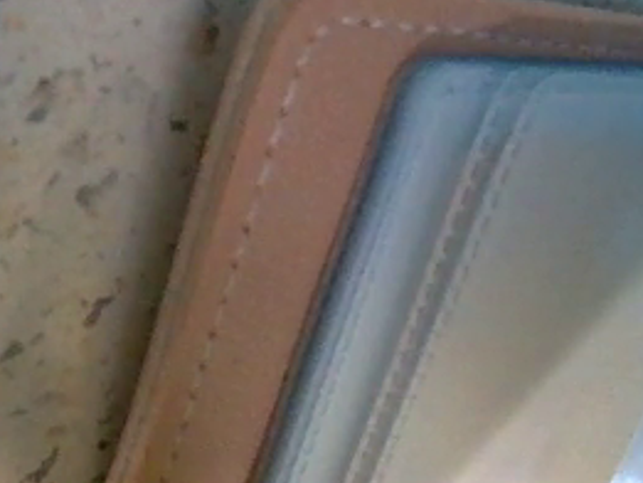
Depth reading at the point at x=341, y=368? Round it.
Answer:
Approx. 8 cm
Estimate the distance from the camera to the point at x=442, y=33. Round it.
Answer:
Approx. 8 cm
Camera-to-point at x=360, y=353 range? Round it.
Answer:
Approx. 8 cm
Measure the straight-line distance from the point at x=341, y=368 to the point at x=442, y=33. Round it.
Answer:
Approx. 3 cm
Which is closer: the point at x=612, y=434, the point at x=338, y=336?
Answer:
The point at x=338, y=336
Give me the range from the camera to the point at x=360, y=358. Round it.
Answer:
Approx. 8 cm
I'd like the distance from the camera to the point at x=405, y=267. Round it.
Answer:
Approx. 8 cm
